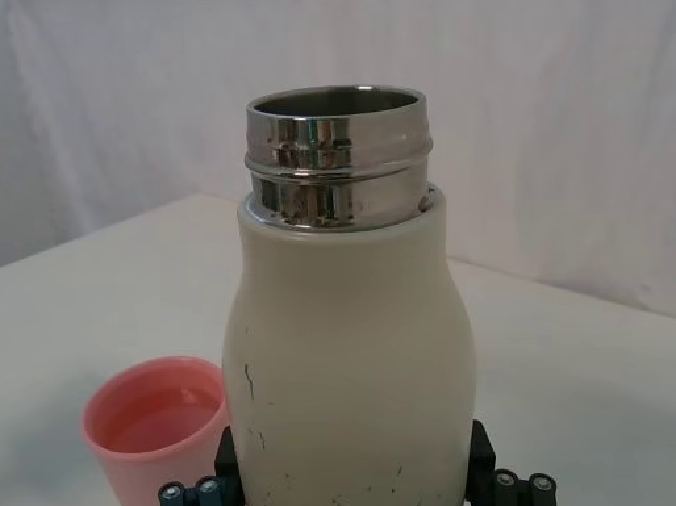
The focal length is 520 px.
depth reading for the thermos near (349, 343) (inches) = 4.4
lens-to-surface at (646, 292) distance (inches) = 16.6
estimated depth of the surface at (563, 308) (inches) = 17.3
closer: the surface at (253, 391) or the surface at (69, 446) = surface at (253, 391)
camera-nearest of the surface at (384, 246) and the surface at (585, 15) = surface at (384, 246)
